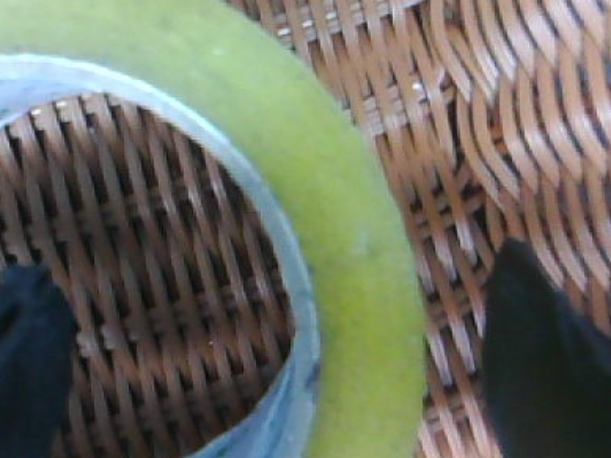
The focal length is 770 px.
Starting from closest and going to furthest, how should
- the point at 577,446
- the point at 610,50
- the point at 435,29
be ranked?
1. the point at 577,446
2. the point at 610,50
3. the point at 435,29

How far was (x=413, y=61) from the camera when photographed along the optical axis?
0.512 ft

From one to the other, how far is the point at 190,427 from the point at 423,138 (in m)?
0.08

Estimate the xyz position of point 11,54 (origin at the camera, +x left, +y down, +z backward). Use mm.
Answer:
(40, -24, -103)

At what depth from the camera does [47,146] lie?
15.8cm

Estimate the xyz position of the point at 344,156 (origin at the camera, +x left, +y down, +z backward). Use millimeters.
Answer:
(-5, -10, -105)

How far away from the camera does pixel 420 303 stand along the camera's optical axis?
11.0 centimetres

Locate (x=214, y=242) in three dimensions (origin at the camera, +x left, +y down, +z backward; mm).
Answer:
(19, 3, -160)

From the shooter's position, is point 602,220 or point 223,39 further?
point 602,220

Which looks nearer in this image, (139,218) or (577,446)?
(577,446)

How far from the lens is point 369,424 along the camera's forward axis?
0.11 m

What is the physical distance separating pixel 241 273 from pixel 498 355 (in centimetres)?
6.1

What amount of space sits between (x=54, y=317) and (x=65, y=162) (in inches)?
2.45

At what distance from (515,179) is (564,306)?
2.01 inches

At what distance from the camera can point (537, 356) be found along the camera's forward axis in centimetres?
10.5

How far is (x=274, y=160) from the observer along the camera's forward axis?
10.5 cm

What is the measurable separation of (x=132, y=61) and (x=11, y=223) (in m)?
0.07

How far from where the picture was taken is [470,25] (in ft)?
0.47

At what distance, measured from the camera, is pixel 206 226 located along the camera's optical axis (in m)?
0.16

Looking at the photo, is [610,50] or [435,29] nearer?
[610,50]

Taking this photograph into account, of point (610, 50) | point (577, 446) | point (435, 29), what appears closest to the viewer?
point (577, 446)

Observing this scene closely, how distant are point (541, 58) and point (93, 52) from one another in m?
0.08

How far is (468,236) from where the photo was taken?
159 mm
